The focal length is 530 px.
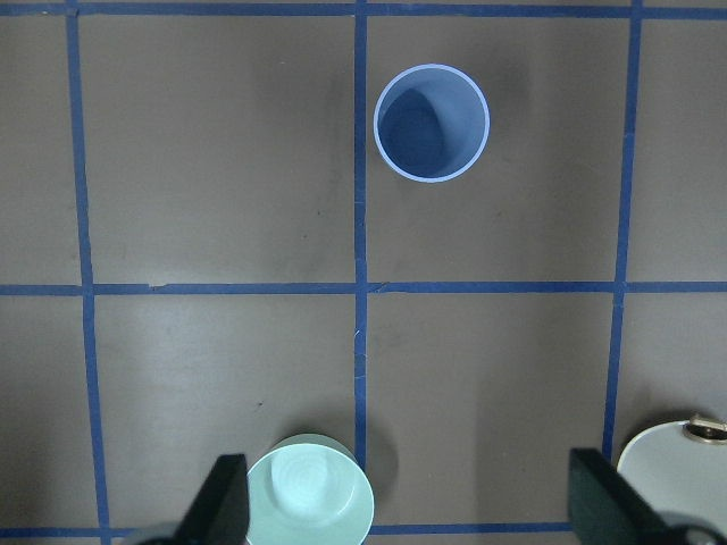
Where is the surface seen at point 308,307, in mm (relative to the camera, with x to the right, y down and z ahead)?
(-51, 30, 481)

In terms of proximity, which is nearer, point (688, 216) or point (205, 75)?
point (205, 75)

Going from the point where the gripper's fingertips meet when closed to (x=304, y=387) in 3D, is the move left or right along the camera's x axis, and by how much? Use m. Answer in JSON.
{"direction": "left", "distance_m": 0.068}

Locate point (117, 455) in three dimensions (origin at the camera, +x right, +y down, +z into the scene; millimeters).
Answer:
(-234, 172, 499)

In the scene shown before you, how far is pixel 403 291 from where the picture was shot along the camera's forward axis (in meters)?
0.481

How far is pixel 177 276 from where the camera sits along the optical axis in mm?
474

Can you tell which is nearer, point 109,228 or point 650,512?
point 650,512

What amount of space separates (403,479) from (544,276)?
236 mm

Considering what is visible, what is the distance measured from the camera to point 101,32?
0.439 meters

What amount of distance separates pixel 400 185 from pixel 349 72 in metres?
0.106

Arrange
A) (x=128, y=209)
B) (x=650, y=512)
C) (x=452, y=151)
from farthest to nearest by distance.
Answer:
(x=128, y=209) > (x=452, y=151) > (x=650, y=512)

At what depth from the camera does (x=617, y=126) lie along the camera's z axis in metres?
0.464

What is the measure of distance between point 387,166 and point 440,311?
0.140m

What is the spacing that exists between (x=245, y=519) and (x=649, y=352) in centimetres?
46.3

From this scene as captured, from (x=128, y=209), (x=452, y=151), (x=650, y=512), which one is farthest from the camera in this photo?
(x=128, y=209)

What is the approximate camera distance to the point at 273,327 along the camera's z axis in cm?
48.3

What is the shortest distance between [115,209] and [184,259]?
0.073 metres

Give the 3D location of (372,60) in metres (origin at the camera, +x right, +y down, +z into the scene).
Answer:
(0.006, -0.183, 0.450)

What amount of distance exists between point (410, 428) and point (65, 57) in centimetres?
44.7

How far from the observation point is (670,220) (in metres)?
0.478

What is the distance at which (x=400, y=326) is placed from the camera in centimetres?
48.6

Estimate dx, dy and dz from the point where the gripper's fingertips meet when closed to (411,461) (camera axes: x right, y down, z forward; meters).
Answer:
(0.033, 0.122, 0.347)

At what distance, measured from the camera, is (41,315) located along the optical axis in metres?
0.476

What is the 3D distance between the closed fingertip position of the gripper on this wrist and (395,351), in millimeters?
330

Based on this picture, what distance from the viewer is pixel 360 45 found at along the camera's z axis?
44.8 cm

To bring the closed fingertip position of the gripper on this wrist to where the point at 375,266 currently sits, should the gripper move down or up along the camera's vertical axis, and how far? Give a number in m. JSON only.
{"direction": "up", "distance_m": 0.065}

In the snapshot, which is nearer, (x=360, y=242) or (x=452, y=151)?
(x=452, y=151)
